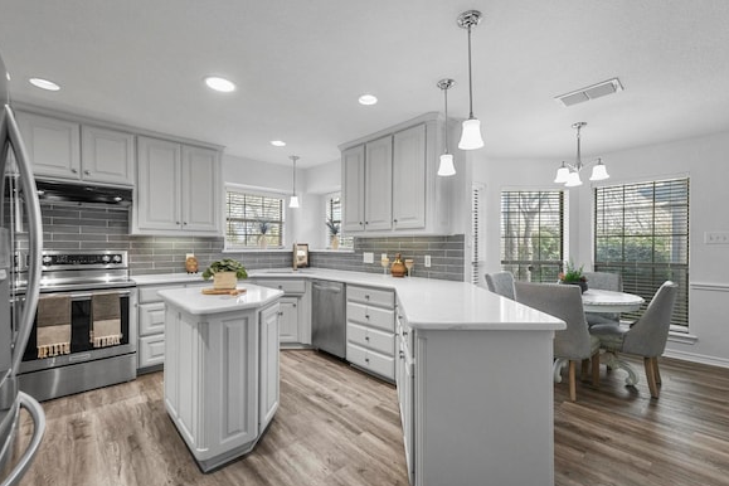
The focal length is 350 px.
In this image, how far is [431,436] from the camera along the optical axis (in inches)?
59.0

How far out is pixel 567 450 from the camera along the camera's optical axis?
6.69 feet

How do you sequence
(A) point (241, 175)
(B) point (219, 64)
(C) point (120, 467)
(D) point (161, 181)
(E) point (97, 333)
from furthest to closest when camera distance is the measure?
(A) point (241, 175) → (D) point (161, 181) → (E) point (97, 333) → (B) point (219, 64) → (C) point (120, 467)

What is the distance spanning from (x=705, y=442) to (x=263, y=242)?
4732 mm

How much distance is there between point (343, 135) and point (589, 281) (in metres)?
3.10

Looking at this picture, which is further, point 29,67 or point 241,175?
point 241,175

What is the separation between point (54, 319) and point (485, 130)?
4131 mm

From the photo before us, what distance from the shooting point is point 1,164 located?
0.72 meters

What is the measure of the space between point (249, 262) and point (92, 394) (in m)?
2.22

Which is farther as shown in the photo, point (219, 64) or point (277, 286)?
point (277, 286)

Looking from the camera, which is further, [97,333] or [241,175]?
[241,175]

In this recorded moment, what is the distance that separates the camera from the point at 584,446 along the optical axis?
2.08 meters

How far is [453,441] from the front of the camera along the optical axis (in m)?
1.49

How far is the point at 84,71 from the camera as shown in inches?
93.2

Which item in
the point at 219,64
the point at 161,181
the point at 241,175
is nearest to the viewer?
the point at 219,64

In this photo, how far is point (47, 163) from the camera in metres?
3.02

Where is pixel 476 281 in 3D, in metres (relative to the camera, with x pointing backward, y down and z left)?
(-4.50, 0.51, -1.47)

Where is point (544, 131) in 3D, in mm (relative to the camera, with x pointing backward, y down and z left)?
(-3514, -1130, -1832)

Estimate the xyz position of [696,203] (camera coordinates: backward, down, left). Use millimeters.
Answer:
(-3677, -422, -3564)

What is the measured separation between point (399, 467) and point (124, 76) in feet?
10.1

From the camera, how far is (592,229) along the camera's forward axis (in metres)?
4.43

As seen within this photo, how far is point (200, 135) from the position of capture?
3699mm

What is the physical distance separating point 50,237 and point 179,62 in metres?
2.26
